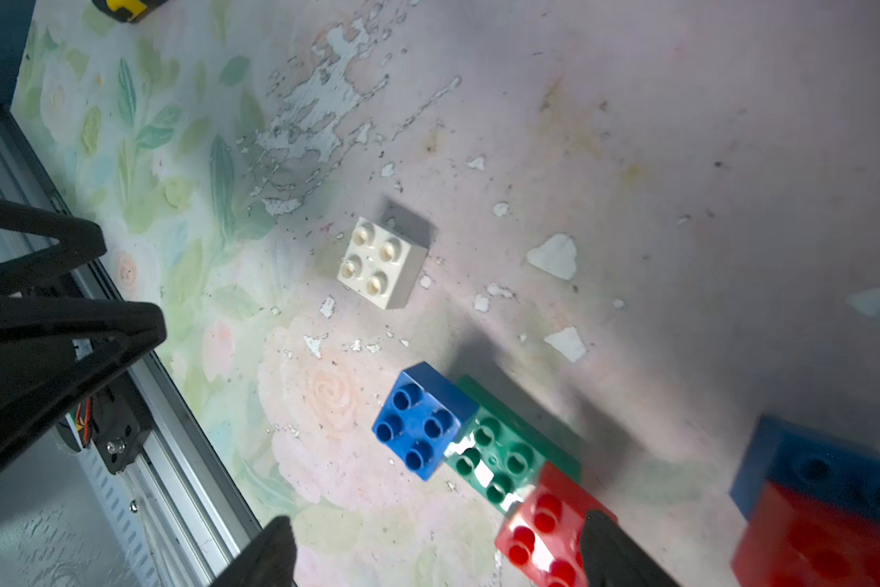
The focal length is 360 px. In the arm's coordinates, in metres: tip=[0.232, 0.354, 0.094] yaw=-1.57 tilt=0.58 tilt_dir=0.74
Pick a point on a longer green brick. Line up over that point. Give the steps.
Longer green brick: at (503, 457)
Spot straight below the gripper: (486, 445)
Error right in the picture ≈ 0.007 m
Error up in the picture ≈ -0.004 m
Picture right, in the arm's axes = (cos(yaw), sin(yaw)) = (cos(-1.57), sin(-1.57)) = (0.001, -1.000)
Picture up, in the arm's axes = (-sin(yaw), cos(yaw)) = (1.000, 0.001)
Move = error right · picture right + error up · picture up = 0.007 · (0.001, -1.000) + (-0.004) · (1.000, 0.001) = (-0.004, -0.007) m
Target = tip + move = (0.232, 0.354) + (-0.004, -0.007) = (0.228, 0.347) m
Length of the move = √((-0.004)² + (-0.007)²) = 0.008 m
Lined up to begin with (within 0.02 m)? 0.008 < 0.02, so yes
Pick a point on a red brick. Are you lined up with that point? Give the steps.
Red brick: at (543, 545)
Spot straight below the gripper: (486, 445)
Error right in the picture ≈ 0.024 m
Error up in the picture ≈ -0.025 m
Picture right, in the arm's axes = (cos(yaw), sin(yaw)) = (cos(-1.57), sin(-1.57)) = (0.001, -1.000)
Picture up, in the arm's axes = (-sin(yaw), cos(yaw)) = (1.000, 0.001)
Move = error right · picture right + error up · picture up = 0.024 · (0.001, -1.000) + (-0.025) · (1.000, 0.001) = (-0.025, -0.024) m
Target = tip + move = (0.232, 0.354) + (-0.025, -0.024) = (0.207, 0.330) m
Length of the move = √((-0.025)² + (-0.024)²) = 0.035 m
Lined up (within 0.02 m)? 0.035 ≥ 0.02, so no
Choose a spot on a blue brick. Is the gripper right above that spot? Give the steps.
Blue brick: at (419, 418)
Spot straight below the gripper: (486, 445)
Error right in the picture ≈ -0.024 m
Error up in the picture ≈ 0.011 m
Picture right, in the arm's axes = (cos(yaw), sin(yaw)) = (cos(-1.57), sin(-1.57)) = (0.001, -1.000)
Picture up, in the arm's axes = (-sin(yaw), cos(yaw)) = (1.000, 0.001)
Move = error right · picture right + error up · picture up = -0.024 · (0.001, -1.000) + 0.011 · (1.000, 0.001) = (0.011, 0.024) m
Target = tip + move = (0.232, 0.354) + (0.011, 0.024) = (0.243, 0.378) m
Length of the move = √(0.011² + 0.024²) = 0.026 m
Lined up (within 0.02 m)? 0.026 ≥ 0.02, so no
